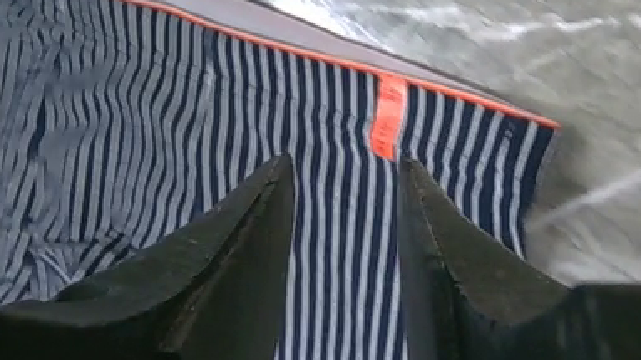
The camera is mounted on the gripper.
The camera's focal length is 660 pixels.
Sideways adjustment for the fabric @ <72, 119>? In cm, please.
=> Best guess: 13.0 cm to the left.
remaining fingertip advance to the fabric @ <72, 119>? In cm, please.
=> 10.0 cm.
